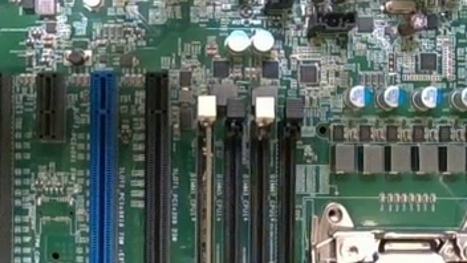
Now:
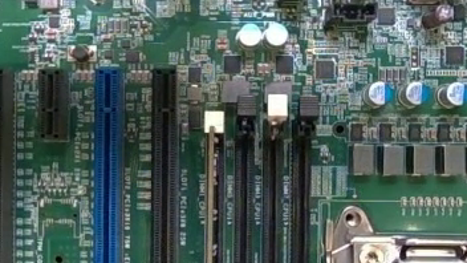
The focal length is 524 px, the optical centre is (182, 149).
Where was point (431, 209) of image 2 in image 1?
[407, 204]
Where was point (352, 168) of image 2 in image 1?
[334, 166]
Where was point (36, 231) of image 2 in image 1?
[33, 229]
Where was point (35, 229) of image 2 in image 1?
[32, 226]
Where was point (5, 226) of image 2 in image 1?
[4, 224]
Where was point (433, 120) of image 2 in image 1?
[408, 121]
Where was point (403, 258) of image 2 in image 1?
[382, 251]
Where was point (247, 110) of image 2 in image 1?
[236, 112]
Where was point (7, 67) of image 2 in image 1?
[5, 70]
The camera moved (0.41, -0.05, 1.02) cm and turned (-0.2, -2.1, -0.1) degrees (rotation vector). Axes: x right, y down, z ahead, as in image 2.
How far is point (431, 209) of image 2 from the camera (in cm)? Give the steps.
In image 1: (407, 204)
Lens distortion: small
Without the rotation = (407, 204) rotated by (0.2, 2.1, 0.1) degrees = (430, 203)
Parallax in y = 203 - 209 = -6 px, too small to triangulate
Depth ≈ 18.7 cm
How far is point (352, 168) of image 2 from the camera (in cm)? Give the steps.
In image 1: (334, 166)
Lens distortion: small
Without the rotation = (334, 166) rotated by (0.2, 2.1, 0.1) degrees = (355, 165)
Parallax in x = 355 - 352 = 3 px, too small to triangulate
Depth ≈ 18.6 cm
